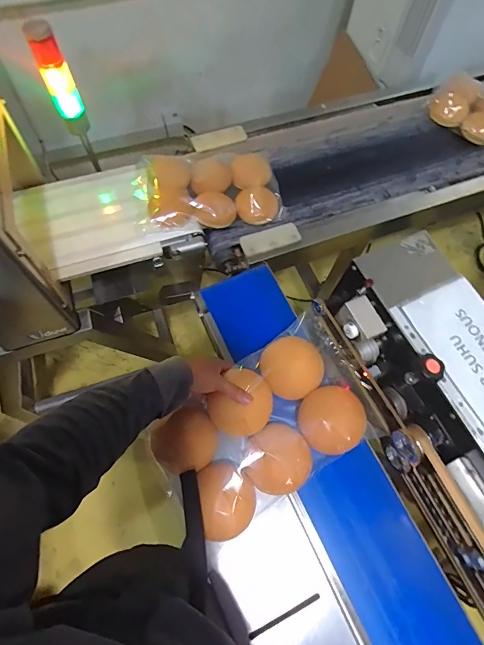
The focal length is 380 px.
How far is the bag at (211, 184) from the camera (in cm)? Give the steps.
Edge pixels: (148, 201), (280, 198)
True span ≈ 30.6 cm
Span in the image = √((280 − 148)² + (201 − 198)²) = 132 px
Depth = focal length × true span / span in the image = 380 × 30.6 / 132 = 88.1 cm
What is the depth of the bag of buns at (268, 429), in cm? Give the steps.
Edge pixels: (170, 488), (349, 364)
True span ≈ 32.7 cm
Span in the image = √((349 − 170)² + (488 − 364)²) = 218 px
Depth = focal length × true span / span in the image = 380 × 32.7 / 218 = 57.0 cm
